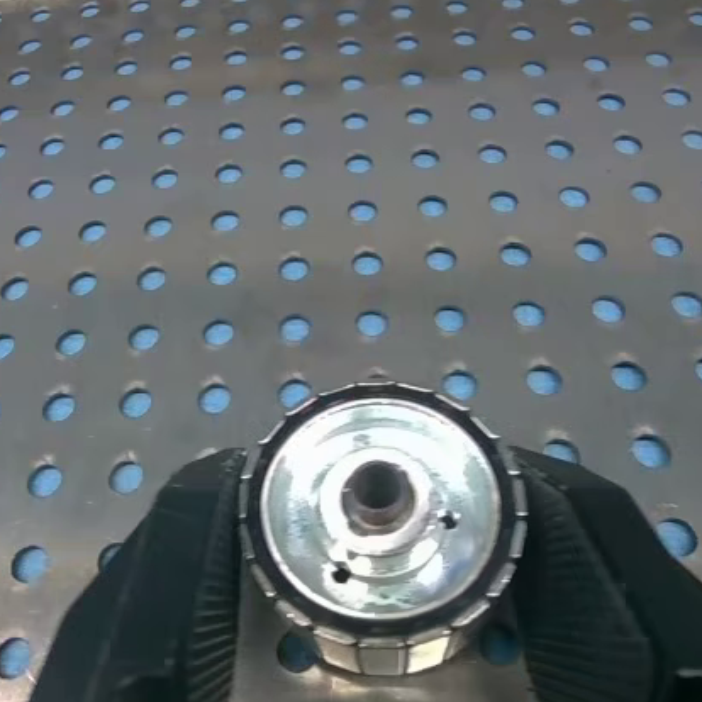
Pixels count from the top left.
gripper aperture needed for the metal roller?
Approximately 3.9 cm.
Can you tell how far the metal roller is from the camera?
Looks like 8.8 cm.
